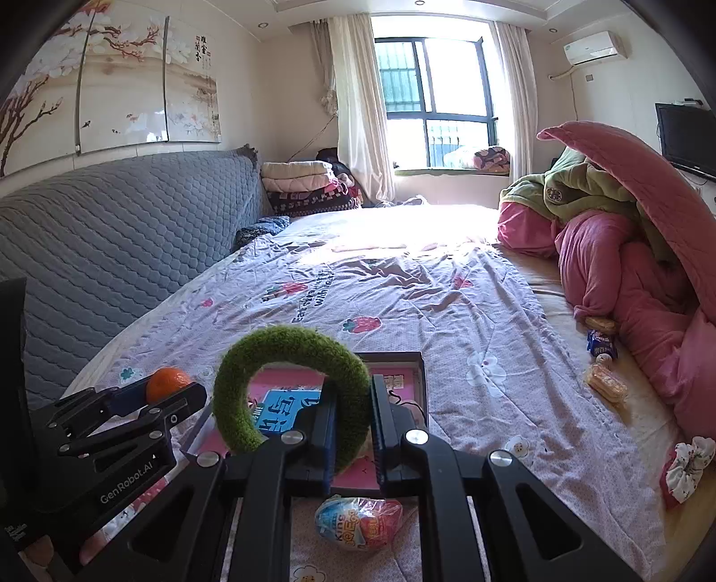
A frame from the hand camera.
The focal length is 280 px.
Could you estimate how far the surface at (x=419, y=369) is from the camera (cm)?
About 40.4 centimeters.
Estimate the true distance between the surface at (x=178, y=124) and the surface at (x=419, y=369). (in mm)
I'd say 1751 millimeters.
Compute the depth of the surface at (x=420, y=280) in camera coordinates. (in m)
Depth: 0.702 meters.
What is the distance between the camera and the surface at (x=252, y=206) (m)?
That's 1.569 meters.
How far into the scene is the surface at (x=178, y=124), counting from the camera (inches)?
41.7 inches from the camera.
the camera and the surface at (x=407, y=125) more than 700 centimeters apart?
No.
